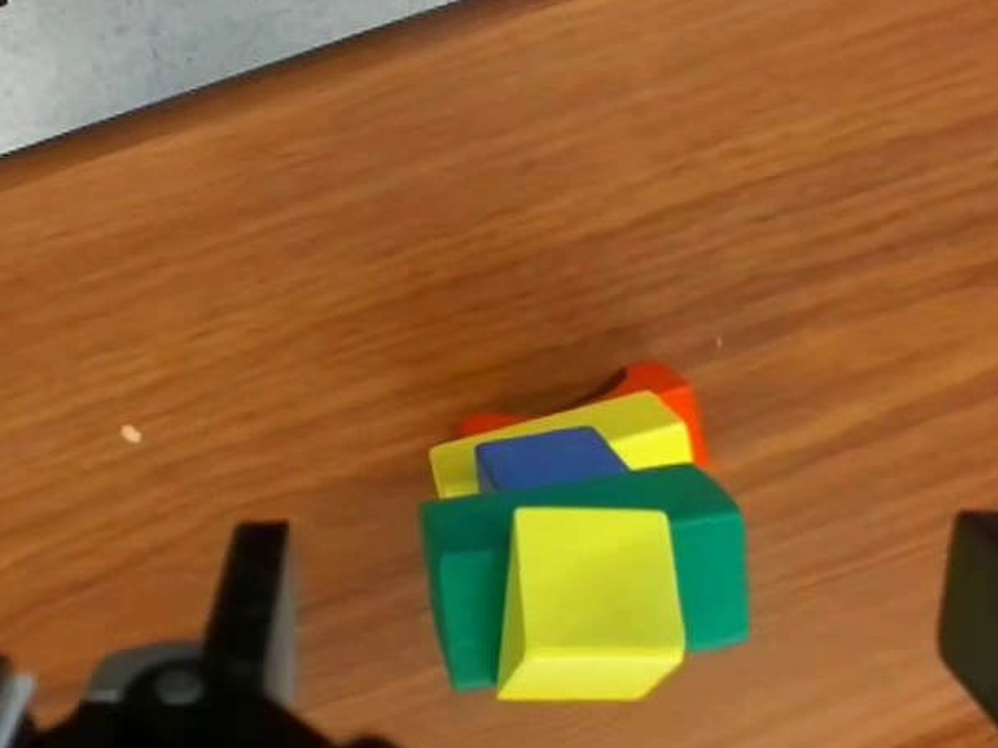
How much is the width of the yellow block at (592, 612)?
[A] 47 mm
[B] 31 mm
[B] 31 mm
